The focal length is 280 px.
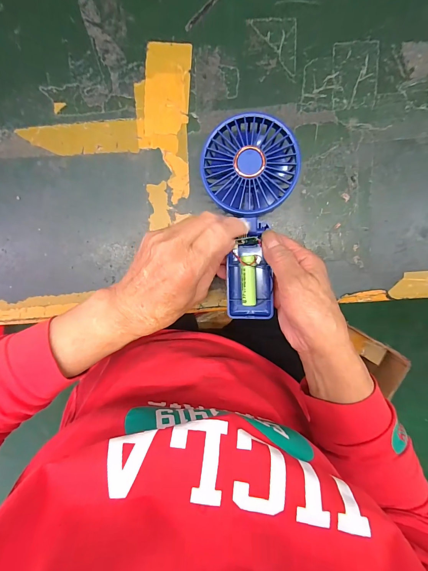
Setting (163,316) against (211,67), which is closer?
(163,316)

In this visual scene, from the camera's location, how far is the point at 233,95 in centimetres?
28.4

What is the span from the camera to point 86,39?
0.277 m

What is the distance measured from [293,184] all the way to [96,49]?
0.237 m

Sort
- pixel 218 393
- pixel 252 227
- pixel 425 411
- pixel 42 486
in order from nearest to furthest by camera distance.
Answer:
pixel 42 486, pixel 252 227, pixel 218 393, pixel 425 411

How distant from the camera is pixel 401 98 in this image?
282mm

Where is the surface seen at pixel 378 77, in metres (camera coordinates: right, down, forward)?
(0.163, -0.206, 0.280)

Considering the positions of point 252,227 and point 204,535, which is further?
point 252,227

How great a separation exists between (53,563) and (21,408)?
0.134m

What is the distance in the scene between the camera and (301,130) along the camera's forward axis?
288mm

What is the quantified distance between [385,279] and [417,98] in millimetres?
182

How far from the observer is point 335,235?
0.985 ft

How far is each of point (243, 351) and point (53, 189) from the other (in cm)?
29.3

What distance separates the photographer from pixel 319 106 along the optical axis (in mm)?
285

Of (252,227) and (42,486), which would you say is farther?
(252,227)

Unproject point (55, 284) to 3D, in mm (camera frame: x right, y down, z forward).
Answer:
(-171, -1, 306)

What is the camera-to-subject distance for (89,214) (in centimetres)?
30.0

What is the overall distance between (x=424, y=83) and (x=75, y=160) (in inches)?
14.09

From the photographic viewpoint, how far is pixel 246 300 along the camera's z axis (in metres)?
0.279

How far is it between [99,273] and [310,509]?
27.0cm

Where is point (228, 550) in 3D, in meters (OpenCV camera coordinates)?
(0.008, 0.153, 0.164)

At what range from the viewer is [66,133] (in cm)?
28.9

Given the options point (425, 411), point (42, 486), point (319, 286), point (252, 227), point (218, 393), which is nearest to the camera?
point (42, 486)
